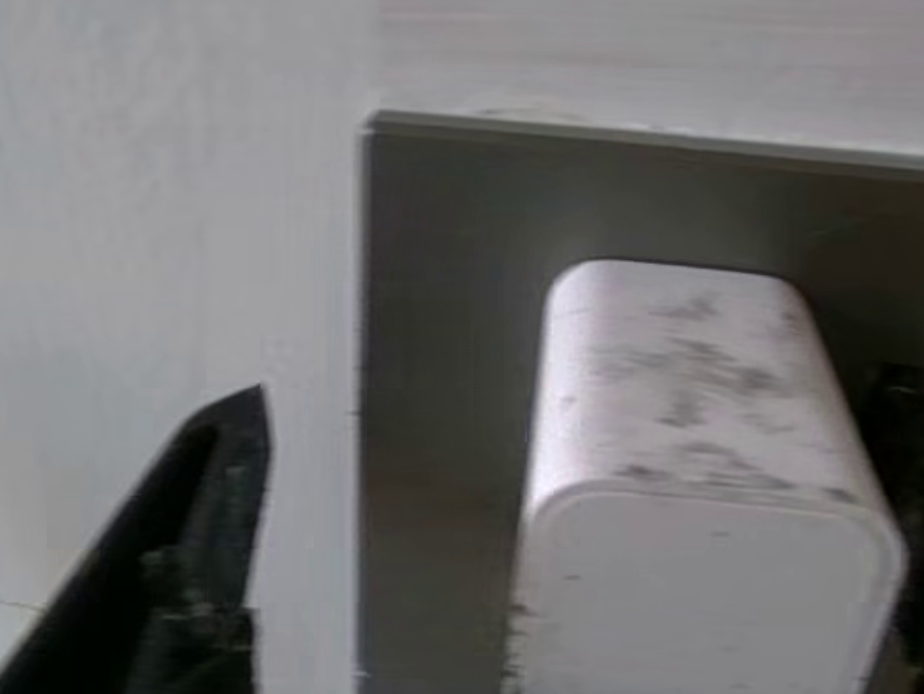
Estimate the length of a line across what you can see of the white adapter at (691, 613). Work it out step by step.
Real span ≈ 2.9 cm
Endpoints: (514, 595), (881, 634)
Apparent span = √((881 − 514)² + (634 − 595)²) = 369 px
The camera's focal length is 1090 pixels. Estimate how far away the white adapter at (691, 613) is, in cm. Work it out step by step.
Distance = focal length × real span / apparent span = 1090 × 2.9 / 369 = 8.6 cm
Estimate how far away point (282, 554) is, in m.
0.149
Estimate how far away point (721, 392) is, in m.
0.092
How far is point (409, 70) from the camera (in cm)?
11.5
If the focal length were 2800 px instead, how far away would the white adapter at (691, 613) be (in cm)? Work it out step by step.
Distance = focal length × real span / apparent span = 2800 × 2.9 / 369 = 22.0 cm
